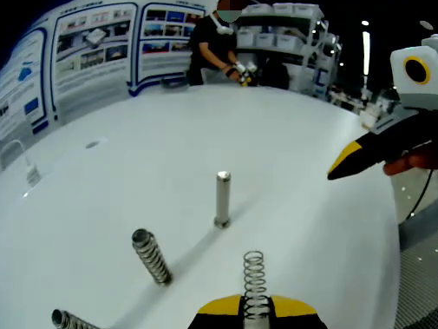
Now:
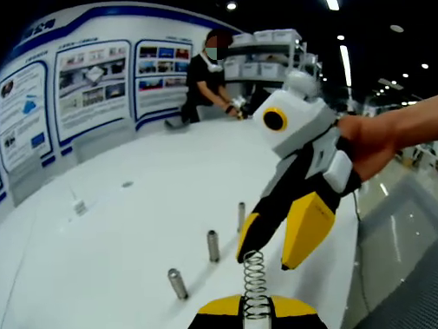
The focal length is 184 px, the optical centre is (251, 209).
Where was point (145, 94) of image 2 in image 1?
[148, 57]
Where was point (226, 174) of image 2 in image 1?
[219, 133]
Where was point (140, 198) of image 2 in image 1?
[98, 161]
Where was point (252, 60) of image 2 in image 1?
[268, 32]
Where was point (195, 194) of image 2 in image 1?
[167, 157]
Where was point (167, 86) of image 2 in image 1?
[174, 50]
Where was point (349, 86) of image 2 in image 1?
[365, 74]
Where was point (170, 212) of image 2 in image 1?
[124, 180]
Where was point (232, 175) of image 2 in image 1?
[227, 136]
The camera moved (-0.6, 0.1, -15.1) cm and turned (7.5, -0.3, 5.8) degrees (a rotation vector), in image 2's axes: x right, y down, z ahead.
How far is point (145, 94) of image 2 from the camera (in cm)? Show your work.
Match in image 1: (148, 57)
Lens distortion: too large to triangulate
Depth ~ 165.6 cm
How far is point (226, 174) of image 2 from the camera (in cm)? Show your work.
Match in image 1: (219, 133)
Lens distortion: too large to triangulate
Depth ~ 52.8 cm
